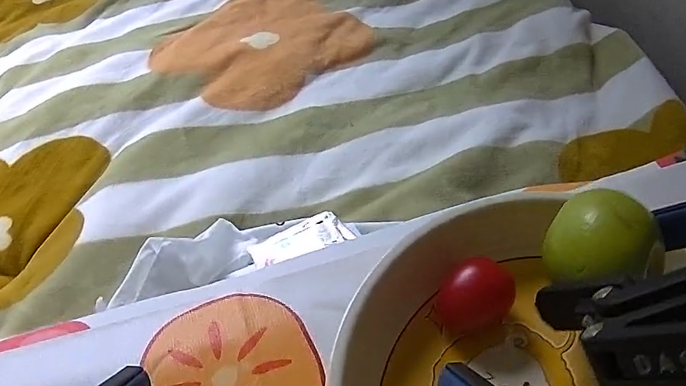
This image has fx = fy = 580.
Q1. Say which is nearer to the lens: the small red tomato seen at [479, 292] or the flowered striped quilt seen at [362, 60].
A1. the small red tomato

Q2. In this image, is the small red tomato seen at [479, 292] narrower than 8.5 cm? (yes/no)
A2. yes

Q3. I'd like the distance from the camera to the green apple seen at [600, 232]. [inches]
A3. 7.9 in

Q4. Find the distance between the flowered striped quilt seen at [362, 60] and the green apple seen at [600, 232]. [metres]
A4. 0.541 m

